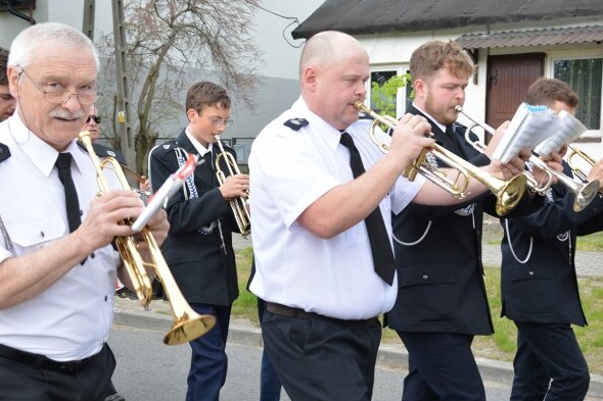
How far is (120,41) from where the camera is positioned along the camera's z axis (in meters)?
15.0

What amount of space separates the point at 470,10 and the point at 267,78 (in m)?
10.7

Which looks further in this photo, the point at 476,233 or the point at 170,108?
the point at 170,108

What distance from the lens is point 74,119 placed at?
2.83 metres

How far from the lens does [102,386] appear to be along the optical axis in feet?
9.70

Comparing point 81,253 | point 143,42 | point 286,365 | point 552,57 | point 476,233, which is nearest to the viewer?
point 81,253

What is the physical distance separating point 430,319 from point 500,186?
2.23 ft

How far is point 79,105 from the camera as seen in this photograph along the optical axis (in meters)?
2.81

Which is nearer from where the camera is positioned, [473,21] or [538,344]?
[538,344]

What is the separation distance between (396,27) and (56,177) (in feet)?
49.6

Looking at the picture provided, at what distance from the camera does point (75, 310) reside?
2.78 m

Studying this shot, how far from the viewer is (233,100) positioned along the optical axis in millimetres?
23595

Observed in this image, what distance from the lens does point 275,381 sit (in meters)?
5.20

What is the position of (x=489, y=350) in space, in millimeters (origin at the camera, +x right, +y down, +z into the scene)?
(1543, 1236, 7033)

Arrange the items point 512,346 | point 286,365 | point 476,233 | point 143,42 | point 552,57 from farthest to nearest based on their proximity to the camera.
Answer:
point 143,42
point 552,57
point 512,346
point 476,233
point 286,365

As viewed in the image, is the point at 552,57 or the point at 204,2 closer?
the point at 552,57

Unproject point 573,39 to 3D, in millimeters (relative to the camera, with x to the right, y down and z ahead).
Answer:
(4624, -2740, 14620)

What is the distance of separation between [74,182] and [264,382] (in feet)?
8.72

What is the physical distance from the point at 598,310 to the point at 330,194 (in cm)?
570

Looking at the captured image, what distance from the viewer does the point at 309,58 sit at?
11.0 ft

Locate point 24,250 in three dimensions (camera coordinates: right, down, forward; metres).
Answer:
(-0.87, 0.16, 2.72)

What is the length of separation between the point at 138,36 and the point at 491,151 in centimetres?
1831

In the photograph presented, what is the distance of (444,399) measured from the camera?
12.2 ft
